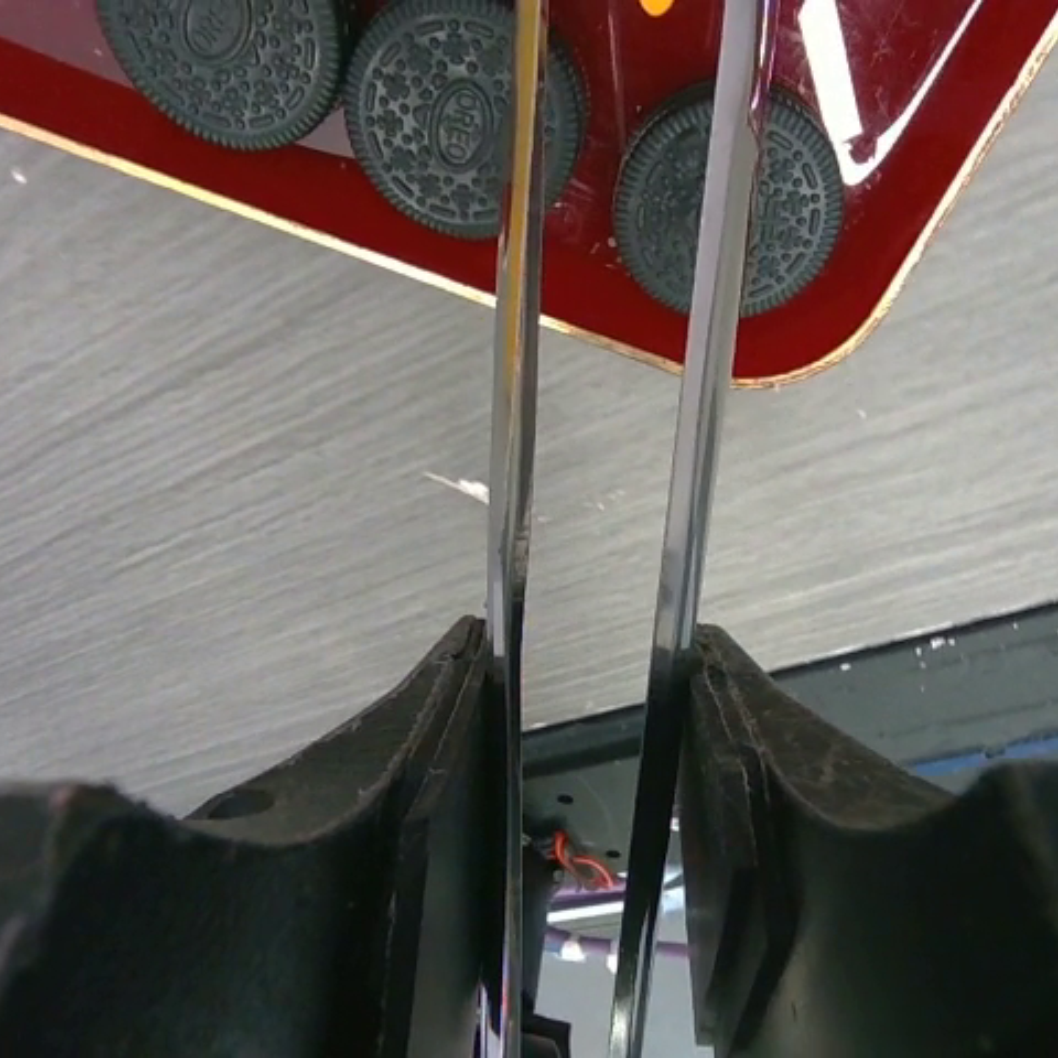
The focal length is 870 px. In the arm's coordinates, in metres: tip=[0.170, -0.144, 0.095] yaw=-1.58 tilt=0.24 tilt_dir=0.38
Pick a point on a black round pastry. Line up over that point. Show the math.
Black round pastry: pixel (428, 71)
Spot straight below the gripper: (624, 397)
Error right in the picture ≈ -0.036 m
Error up in the picture ≈ 0.076 m
Picture right, in the arm's axes = (cos(yaw), sin(yaw)) = (cos(-1.58), sin(-1.58)) = (-0.009, -1.000)
Picture up, in the arm's axes = (-sin(yaw), cos(yaw)) = (1.000, -0.009)
Move = error right × picture right + error up × picture up = -0.036 × (-0.009, -1.000) + 0.076 × (1.000, -0.009) = (0.076, 0.035) m
Target = tip + move = (0.170, -0.144) + (0.076, 0.035) = (0.246, -0.109) m
Distance to move = √(0.076² + 0.035²) = 0.084 m
Already lined up (within 0.02 m)? 0.084 ≥ 0.02, so no
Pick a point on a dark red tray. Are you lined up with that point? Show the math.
Dark red tray: pixel (940, 67)
Spot straight below the gripper: (624, 397)
Error right in the picture ≈ 0.057 m
Error up in the picture ≈ 0.078 m
Picture right, in the arm's axes = (cos(yaw), sin(yaw)) = (cos(-1.58), sin(-1.58)) = (-0.009, -1.000)
Picture up, in the arm's axes = (-sin(yaw), cos(yaw)) = (1.000, -0.009)
Move = error right × picture right + error up × picture up = 0.057 × (-0.009, -1.000) + 0.078 × (1.000, -0.009) = (0.077, -0.058) m
Target = tip + move = (0.170, -0.144) + (0.077, -0.058) = (0.247, -0.202) m
Distance to move = √(0.077² + (-0.058)²) = 0.096 m
Lined up (within 0.02 m)? 0.096 ≥ 0.02, so no
